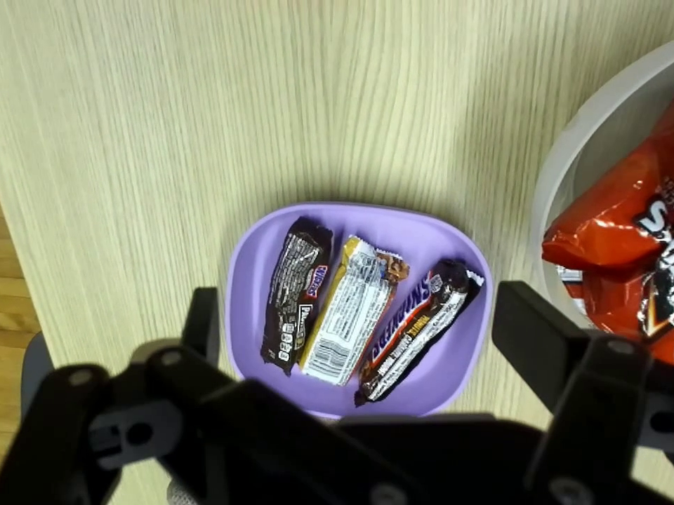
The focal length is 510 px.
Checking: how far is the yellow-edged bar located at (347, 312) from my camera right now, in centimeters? Estimated at 37.0 centimeters.
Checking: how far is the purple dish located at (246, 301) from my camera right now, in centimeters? Estimated at 40.4 centimeters.
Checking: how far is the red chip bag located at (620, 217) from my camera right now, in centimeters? Estimated at 25.2 centimeters.
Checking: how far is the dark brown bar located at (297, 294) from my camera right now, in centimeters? Estimated at 37.3 centimeters.
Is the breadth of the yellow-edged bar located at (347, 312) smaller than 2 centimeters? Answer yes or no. No.
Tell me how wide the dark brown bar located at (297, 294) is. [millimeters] Roughly 37 millimeters.
